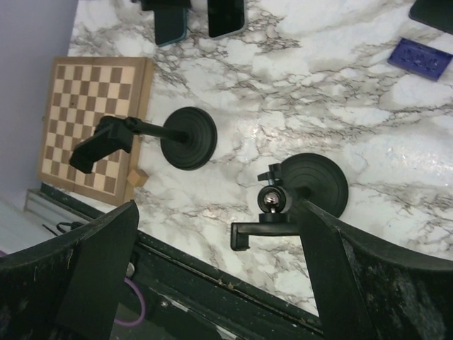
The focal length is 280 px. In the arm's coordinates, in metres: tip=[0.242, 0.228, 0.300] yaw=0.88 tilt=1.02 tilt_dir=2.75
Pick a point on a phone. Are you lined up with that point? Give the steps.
Phone: at (225, 13)
Going straight down, the gripper lands at: (274, 201)
Gap right in the image ≈ -0.122 m
Gap up in the image ≈ 0.311 m
Image right, in the arm's axes = (cos(yaw), sin(yaw)) = (cos(0.88), sin(0.88)) = (0.637, 0.771)
Image up, in the arm's axes = (-sin(yaw), cos(yaw)) = (-0.771, 0.637)
Move = gap right · image right + gap up · image up = -0.122 · (0.637, 0.771) + 0.311 · (-0.771, 0.637) = (-0.317, 0.104) m
Target = tip + move = (0.242, 0.228) + (-0.317, 0.104) = (-0.075, 0.332) m
Distance to move = √((-0.317)² + 0.104²) = 0.334 m
Lined up (within 0.02 m)? 0.334 ≥ 0.02, so no
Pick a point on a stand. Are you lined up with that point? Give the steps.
Stand: at (187, 134)
Going straight down, the gripper lands at: (274, 201)
Gap right in the image ≈ -0.197 m
Gap up in the image ≈ 0.110 m
Image right, in the arm's axes = (cos(yaw), sin(yaw)) = (cos(0.88), sin(0.88)) = (0.637, 0.771)
Image up, in the arm's axes = (-sin(yaw), cos(yaw)) = (-0.771, 0.637)
Move = gap right · image right + gap up · image up = -0.197 · (0.637, 0.771) + 0.110 · (-0.771, 0.637) = (-0.210, -0.082) m
Target = tip + move = (0.242, 0.228) + (-0.210, -0.082) = (0.032, 0.146) m
Distance to move = √((-0.210)² + (-0.082)²) = 0.225 m
Lined up (within 0.02 m)? 0.225 ≥ 0.02, so no
